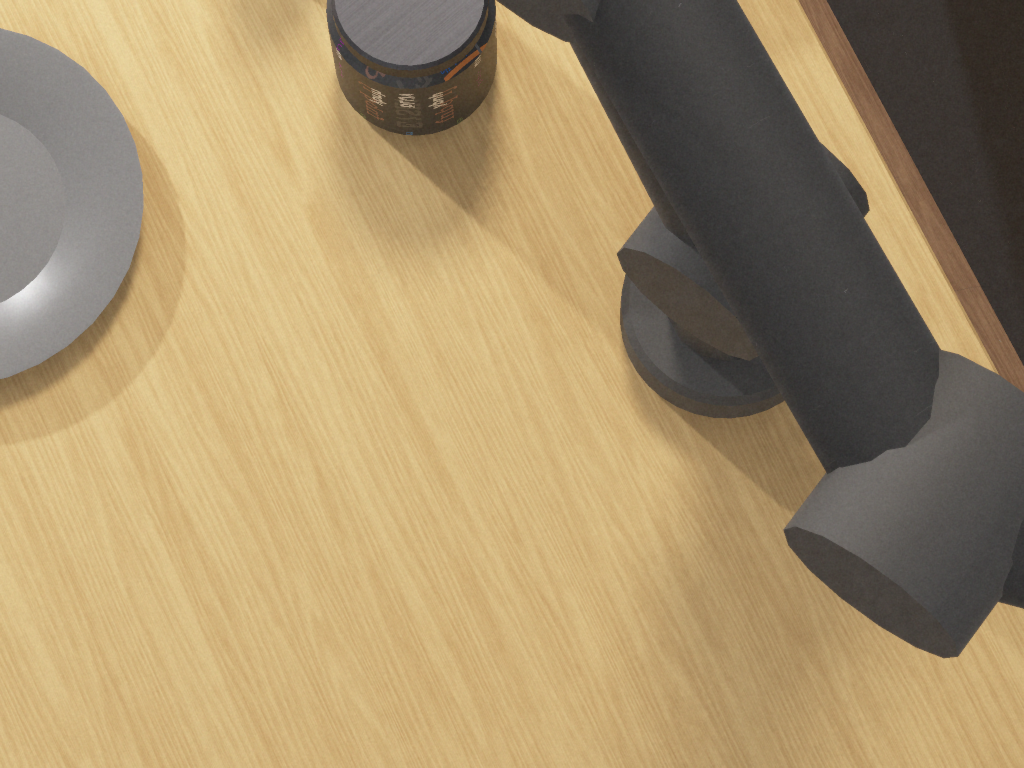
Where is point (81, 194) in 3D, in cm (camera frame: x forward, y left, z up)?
(165.9, 23.3, 10.3)

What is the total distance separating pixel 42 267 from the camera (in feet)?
5.422

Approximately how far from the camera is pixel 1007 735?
1591 mm

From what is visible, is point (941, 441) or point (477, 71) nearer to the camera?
point (941, 441)

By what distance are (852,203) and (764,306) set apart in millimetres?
56

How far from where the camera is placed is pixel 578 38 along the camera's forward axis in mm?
1243

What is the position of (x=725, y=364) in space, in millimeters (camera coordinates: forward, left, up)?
(1605, -112, 10)

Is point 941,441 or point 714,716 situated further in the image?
point 714,716

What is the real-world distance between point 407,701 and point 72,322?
270 mm

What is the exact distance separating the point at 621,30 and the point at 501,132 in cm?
45.6

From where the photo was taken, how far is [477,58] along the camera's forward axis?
5.253ft

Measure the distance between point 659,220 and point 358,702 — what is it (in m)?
0.314

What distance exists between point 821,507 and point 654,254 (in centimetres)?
27.6

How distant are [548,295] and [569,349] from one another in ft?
0.105

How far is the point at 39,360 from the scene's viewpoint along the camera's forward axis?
1.627m

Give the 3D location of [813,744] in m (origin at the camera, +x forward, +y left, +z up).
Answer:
(1.590, -0.156, -0.187)

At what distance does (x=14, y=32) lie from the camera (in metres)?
1.674

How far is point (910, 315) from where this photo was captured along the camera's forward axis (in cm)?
122.1

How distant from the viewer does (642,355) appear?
1608 millimetres

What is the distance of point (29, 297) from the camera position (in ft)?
5.400

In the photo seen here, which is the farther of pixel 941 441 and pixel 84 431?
pixel 84 431
